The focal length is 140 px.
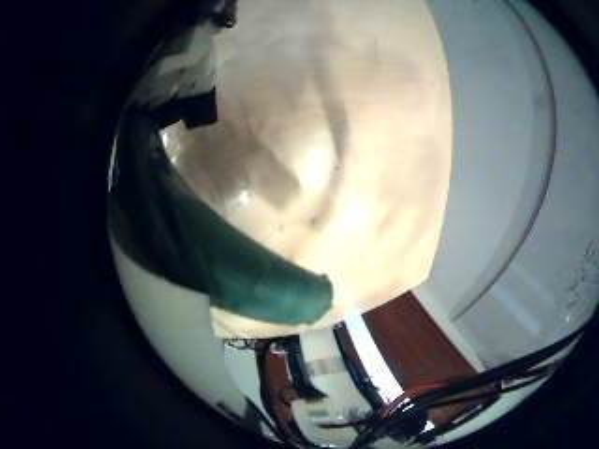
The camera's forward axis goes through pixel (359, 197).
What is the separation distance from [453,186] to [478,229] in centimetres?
26.9

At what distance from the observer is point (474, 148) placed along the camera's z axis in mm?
511

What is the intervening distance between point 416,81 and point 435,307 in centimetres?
174.4

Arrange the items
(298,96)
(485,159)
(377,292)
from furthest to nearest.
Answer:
(485,159) → (377,292) → (298,96)

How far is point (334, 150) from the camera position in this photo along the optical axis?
0.407 ft

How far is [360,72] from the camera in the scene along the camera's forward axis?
0.10 meters

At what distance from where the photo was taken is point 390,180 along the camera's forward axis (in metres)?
0.16

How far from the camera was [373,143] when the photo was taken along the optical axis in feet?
0.44

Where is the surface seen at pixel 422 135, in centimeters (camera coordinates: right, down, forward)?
(7.5, -7.5, 15.2)

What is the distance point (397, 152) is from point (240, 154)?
155mm

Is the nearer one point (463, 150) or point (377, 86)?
point (377, 86)

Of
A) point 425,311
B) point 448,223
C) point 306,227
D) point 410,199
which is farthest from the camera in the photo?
point 425,311

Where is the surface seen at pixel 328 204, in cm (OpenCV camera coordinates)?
(-3.3, 0.7, 14.3)

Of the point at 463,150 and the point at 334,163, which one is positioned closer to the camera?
the point at 334,163

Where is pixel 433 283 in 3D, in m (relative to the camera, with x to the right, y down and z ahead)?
(0.671, 0.788, 1.073)

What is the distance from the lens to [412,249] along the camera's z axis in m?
0.23

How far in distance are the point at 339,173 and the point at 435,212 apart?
175 millimetres

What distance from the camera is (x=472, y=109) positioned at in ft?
1.43

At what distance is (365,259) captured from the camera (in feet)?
0.65

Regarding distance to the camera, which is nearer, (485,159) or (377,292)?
(377,292)

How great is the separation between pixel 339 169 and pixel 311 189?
34 millimetres

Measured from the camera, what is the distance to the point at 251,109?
0.08 metres

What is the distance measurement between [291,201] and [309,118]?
77 millimetres
